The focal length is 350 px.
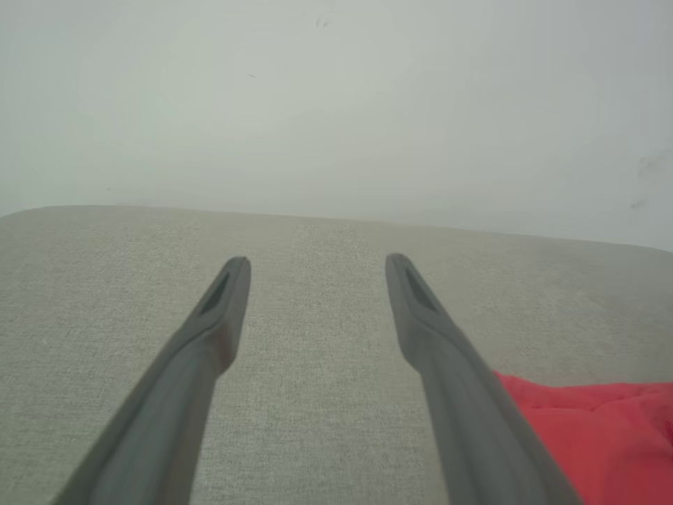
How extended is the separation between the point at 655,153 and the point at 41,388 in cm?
103.1

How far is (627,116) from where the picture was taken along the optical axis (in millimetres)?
649

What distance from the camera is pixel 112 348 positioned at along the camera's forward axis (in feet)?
0.81

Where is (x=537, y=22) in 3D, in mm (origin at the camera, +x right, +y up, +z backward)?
(337, 386, -550)

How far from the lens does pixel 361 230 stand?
467 mm

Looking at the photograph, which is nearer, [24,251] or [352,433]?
[352,433]

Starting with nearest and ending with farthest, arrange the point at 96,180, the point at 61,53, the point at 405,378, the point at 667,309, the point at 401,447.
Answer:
the point at 401,447 < the point at 405,378 < the point at 667,309 < the point at 61,53 < the point at 96,180

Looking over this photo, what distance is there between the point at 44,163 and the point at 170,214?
0.39m

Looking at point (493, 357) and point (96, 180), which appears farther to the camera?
point (96, 180)

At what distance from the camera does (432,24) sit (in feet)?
1.78

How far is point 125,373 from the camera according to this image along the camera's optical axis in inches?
9.10

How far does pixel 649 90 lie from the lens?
2.045ft

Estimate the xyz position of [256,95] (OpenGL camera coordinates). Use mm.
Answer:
(-136, 271, -578)

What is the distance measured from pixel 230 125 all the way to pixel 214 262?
351mm

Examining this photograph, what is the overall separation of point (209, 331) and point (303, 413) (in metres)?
0.17

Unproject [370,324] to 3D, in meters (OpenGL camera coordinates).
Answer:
(0.029, -0.062, -0.301)

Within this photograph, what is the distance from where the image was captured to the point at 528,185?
0.71 metres

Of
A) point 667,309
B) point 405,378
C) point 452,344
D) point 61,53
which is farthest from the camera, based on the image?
point 61,53

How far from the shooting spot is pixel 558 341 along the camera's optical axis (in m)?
0.32

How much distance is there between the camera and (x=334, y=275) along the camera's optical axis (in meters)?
0.36

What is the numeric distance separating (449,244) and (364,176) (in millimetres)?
269

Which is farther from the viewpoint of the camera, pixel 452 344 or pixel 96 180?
pixel 96 180

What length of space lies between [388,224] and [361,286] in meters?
0.17
